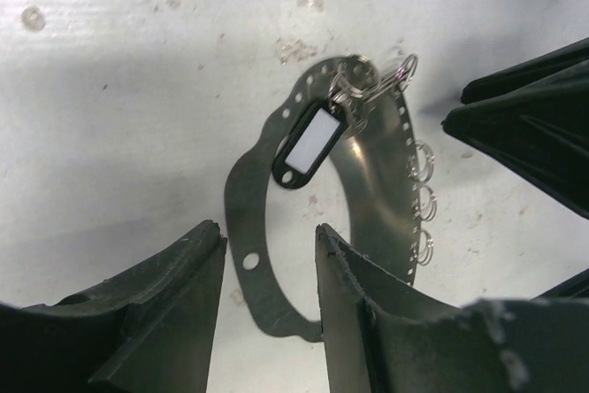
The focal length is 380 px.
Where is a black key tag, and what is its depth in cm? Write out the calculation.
Location: (319, 127)
Endpoints: (279, 185), (334, 106)
Size in pixels = sqrt((334 - 279)^2 + (185 - 106)^2) = 96 px
Actual size ≈ 4.7 cm
Distance = focal length * actual size / size in pixels = 380 * 4.7 / 96 = 18.6 cm
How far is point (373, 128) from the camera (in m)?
0.207
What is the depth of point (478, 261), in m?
0.294
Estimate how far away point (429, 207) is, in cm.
24.8
